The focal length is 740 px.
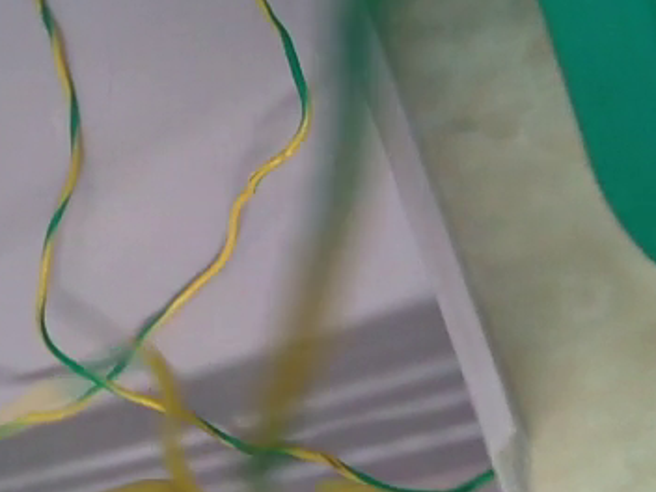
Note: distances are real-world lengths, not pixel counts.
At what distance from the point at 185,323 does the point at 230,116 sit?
7.1cm

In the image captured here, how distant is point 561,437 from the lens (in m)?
0.22

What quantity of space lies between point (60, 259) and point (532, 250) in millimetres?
160

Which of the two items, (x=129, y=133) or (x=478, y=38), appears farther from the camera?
(x=129, y=133)

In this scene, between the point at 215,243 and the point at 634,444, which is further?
the point at 215,243

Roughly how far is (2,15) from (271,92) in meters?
0.11

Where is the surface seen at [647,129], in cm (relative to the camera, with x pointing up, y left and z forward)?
(1.6, -4.5, 10.8)

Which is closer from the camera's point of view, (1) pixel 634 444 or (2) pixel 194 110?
(1) pixel 634 444

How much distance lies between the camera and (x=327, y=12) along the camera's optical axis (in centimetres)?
22.5

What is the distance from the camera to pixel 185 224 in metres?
0.24

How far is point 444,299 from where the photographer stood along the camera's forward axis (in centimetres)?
14.1

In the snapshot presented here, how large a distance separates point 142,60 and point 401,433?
0.486ft

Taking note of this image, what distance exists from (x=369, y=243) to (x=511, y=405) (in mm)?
62

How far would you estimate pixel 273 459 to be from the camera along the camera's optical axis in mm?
239

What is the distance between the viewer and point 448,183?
0.22m

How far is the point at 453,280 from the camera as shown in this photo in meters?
0.14

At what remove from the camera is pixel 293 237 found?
23.2cm

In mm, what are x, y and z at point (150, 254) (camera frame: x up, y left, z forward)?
(-3, 61, 248)

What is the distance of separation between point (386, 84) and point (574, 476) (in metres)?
0.13

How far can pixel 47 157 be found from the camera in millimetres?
258

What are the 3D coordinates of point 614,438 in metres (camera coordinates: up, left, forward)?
(-0.053, -0.078, 0.212)
